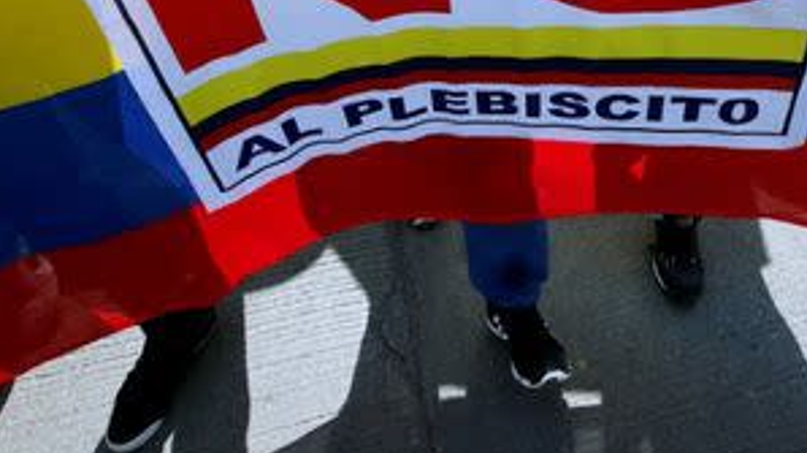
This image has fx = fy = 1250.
**Question:** Is the dark sneaker @ (158, 375) nearer than 0.9 metres to the camera or not?
**Answer:** No.

**Question:** Which is nearer in depth, point (304, 316) or point (166, 164)?
**Answer:** point (166, 164)

**Question:** How far is the dark sneaker @ (158, 375) located from point (304, 316) (metres)? Number only.
**Answer:** 0.27

**Question:** Tell me the distance from the viewpoint to point (518, 17). In metres, please. Number only.
**Answer:** 1.35

**Question:** Work out how far point (518, 17) is from point (93, 36). In metres, please. Number only.
**Answer:** 0.44

**Question:** How far back from the lens is point (93, 36) (metres)? Number only.
**Answer:** 1.27

